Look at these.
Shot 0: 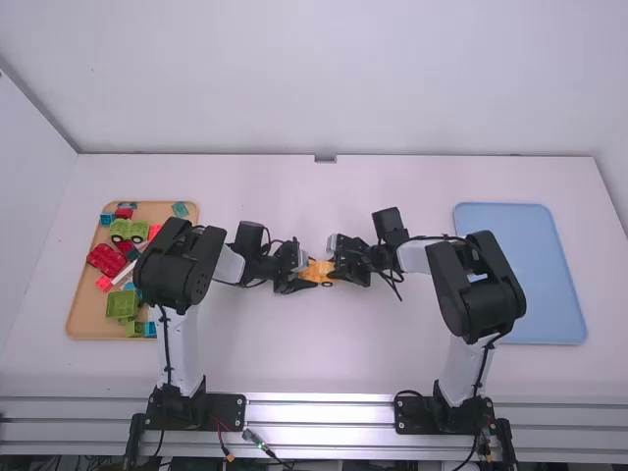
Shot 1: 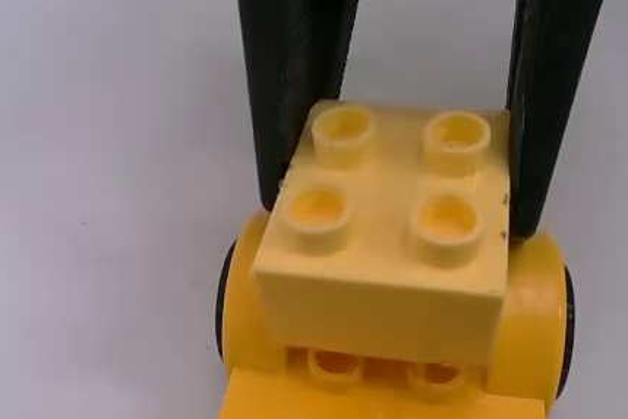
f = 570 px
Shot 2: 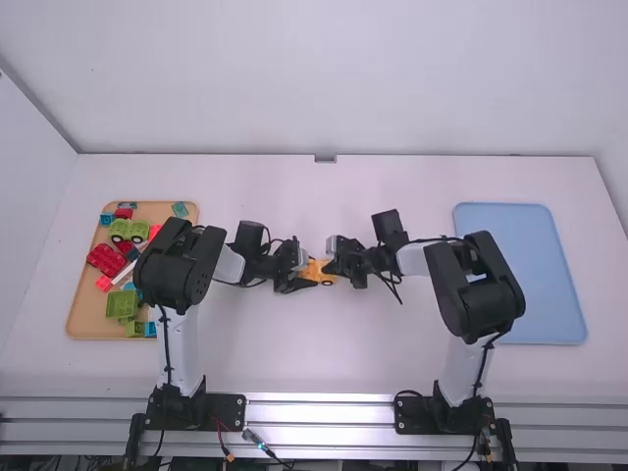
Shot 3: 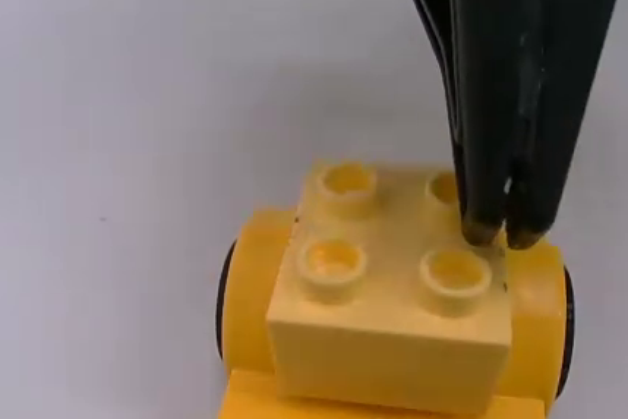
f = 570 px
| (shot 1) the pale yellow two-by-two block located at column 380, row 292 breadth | 3 cm |
